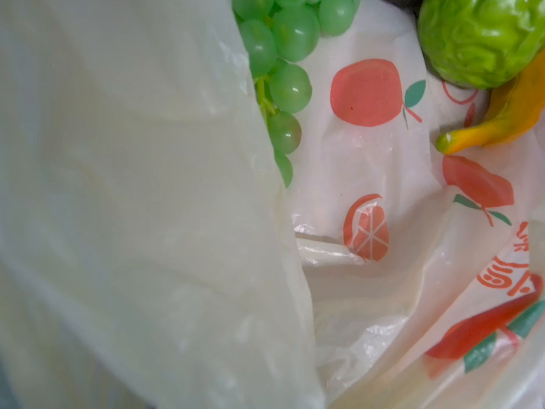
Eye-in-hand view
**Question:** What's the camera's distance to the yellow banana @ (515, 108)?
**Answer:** Approx. 5.0 inches.

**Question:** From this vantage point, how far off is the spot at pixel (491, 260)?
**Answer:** Approx. 3.7 inches.

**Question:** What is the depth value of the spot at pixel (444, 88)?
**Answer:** Approx. 5.8 inches.

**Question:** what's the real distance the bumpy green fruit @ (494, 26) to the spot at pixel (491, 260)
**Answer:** Approx. 3.9 inches.

